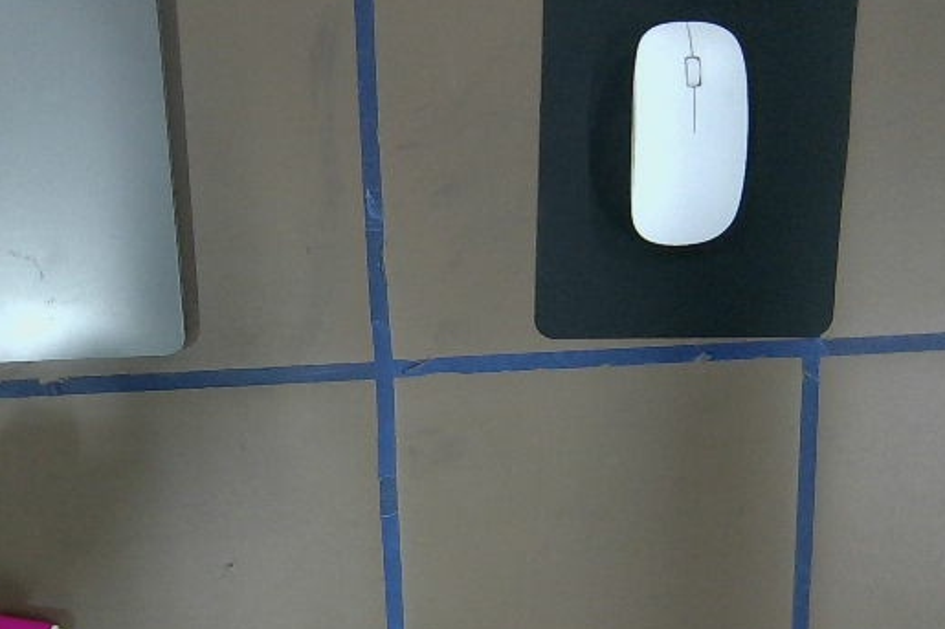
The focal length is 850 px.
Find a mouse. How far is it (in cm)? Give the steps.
Position in the image: (692, 101)
Edge pixels: (686, 245), (693, 23)
Span in the image = sqrt((693 - 686)^2 + (245 - 23)^2) = 222 px
True span ≈ 11.1 cm
Depth = focal length * true span / span in the image = 850 * 11.1 / 222 = 42.5 cm
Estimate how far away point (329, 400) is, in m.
0.474
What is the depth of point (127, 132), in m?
0.443
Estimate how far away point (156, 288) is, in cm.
45.6
